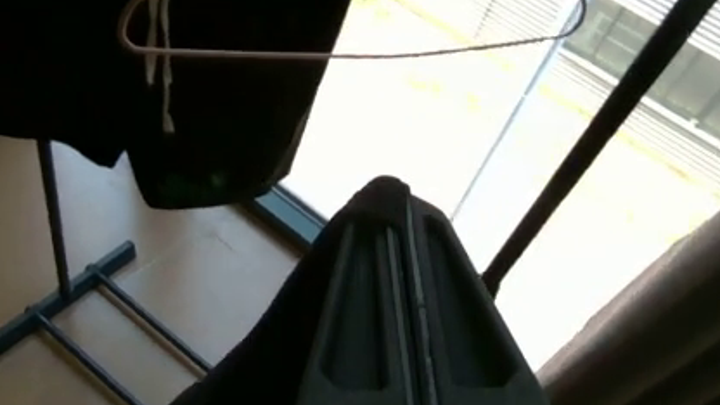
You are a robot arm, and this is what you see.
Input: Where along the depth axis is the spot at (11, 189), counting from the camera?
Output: 1.5 m
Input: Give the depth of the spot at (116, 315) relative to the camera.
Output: 1.3 m
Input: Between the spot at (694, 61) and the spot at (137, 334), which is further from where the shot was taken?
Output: the spot at (137, 334)
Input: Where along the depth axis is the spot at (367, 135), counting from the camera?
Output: 1.4 m
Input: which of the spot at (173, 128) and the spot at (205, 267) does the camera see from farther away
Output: the spot at (205, 267)
